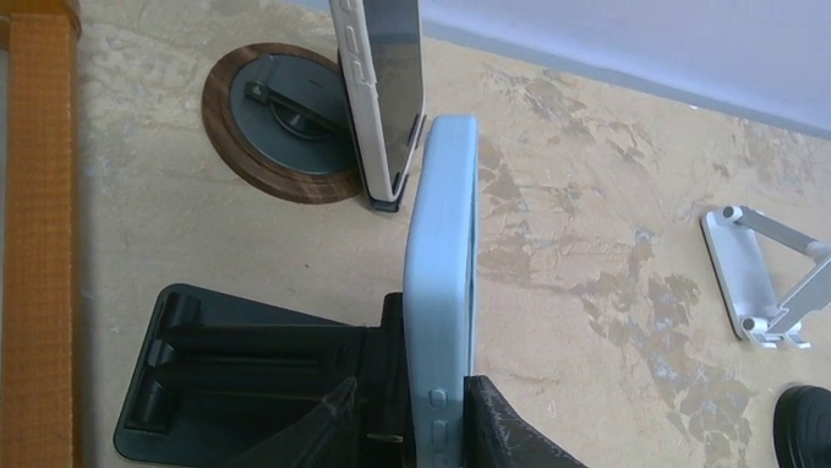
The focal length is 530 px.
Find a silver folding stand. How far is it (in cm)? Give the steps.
Position in the image: (765, 319)
Edge pixels: (767, 347), (796, 232)
Size in pixels = √((796 − 767)² + (347 − 232)²) = 119 px
True size ≈ 9.1 cm
Distance = focal length × true size ÷ size in pixels = 530 × 9.1 ÷ 119 = 40.5 cm
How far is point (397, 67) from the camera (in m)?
0.227
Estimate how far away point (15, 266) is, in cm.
17.6
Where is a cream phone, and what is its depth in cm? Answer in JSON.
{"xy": [398, 94], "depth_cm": 23.9}
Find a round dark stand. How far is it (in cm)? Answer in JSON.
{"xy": [830, 458], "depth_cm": 38.3}
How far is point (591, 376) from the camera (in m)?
0.318
